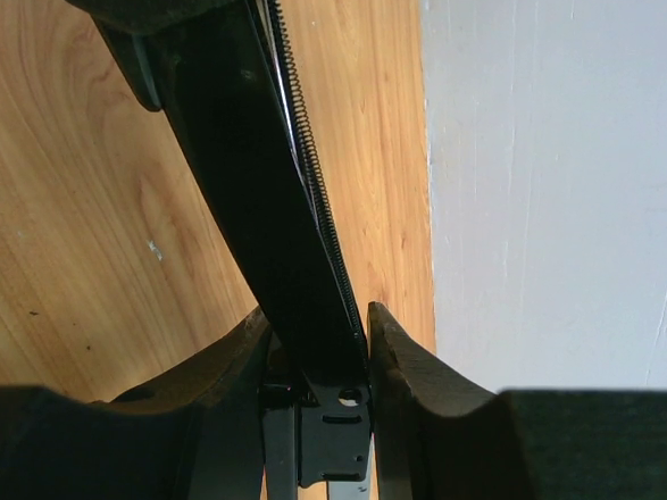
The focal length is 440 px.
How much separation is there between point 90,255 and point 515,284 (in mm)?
447

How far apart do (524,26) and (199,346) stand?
1.212ft

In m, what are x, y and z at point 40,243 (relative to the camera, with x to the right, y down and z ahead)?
(-0.086, -0.002, 0.131)

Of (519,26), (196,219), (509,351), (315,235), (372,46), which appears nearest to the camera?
(315,235)

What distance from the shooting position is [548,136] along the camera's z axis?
40.5cm

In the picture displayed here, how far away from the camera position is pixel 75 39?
13.5cm

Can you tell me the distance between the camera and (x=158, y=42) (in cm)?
7.0

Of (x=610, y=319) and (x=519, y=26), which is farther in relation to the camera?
(x=610, y=319)

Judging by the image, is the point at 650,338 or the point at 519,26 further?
the point at 650,338

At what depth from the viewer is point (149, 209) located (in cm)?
16.4

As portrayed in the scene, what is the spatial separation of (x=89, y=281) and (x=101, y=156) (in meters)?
0.041

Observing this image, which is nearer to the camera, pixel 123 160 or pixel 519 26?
pixel 123 160

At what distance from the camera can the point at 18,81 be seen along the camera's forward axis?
12.2 centimetres

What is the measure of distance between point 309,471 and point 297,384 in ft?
0.100

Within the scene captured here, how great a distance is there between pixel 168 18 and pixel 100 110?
0.095m

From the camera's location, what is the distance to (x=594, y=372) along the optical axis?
0.490 meters

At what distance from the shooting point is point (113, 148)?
149 millimetres

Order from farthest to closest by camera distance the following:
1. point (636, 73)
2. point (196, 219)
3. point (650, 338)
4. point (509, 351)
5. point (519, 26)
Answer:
1. point (509, 351)
2. point (650, 338)
3. point (519, 26)
4. point (636, 73)
5. point (196, 219)

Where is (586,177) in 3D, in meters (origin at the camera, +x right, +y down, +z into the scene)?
(0.236, -0.067, 0.404)

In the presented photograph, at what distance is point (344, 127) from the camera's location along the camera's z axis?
0.978 feet

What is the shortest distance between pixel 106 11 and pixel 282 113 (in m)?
0.029

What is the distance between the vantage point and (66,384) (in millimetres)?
141

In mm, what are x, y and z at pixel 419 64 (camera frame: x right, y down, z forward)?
(83, -178, 424)
